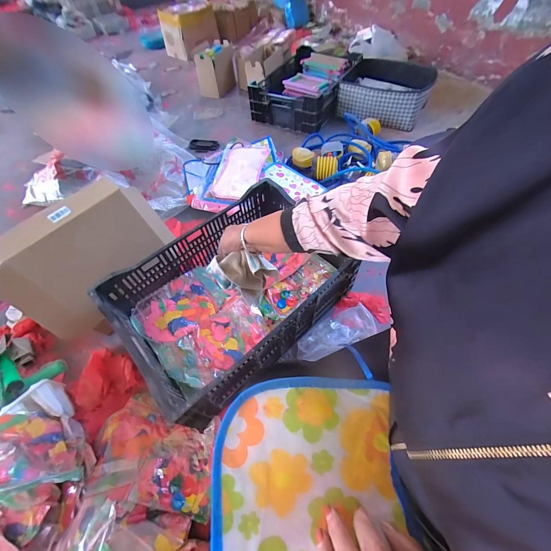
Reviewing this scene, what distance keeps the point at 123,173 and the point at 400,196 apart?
53.77 inches

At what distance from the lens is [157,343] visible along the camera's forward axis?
71.1cm

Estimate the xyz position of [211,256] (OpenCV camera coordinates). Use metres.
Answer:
(-0.214, -0.063, 0.879)

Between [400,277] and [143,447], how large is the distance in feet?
2.339

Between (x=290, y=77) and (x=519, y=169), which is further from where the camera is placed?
(x=290, y=77)

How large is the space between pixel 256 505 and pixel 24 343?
36.83 inches

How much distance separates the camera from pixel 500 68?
1.509 metres

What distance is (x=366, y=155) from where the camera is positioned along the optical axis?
1.215 meters

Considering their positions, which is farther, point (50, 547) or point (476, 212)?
point (50, 547)

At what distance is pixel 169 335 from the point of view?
0.716m

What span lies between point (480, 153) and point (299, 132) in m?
1.434

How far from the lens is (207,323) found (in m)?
0.741

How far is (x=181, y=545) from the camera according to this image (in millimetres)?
518

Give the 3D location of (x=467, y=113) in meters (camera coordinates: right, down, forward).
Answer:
(1.106, -0.933, 1.519)

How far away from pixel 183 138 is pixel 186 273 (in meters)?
1.062

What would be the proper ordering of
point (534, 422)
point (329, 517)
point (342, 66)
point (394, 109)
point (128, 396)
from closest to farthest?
point (534, 422) → point (329, 517) → point (128, 396) → point (394, 109) → point (342, 66)

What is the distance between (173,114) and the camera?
1.764 m

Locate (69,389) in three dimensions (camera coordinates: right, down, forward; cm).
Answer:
(-56.4, 31.2, 72.3)

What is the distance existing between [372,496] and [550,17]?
2.118 metres

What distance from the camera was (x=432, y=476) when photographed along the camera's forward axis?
6.84 inches

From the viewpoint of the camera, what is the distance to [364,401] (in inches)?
11.60

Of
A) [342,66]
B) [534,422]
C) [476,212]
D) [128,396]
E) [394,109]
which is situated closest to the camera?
[534,422]

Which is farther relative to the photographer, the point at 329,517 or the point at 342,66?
the point at 342,66
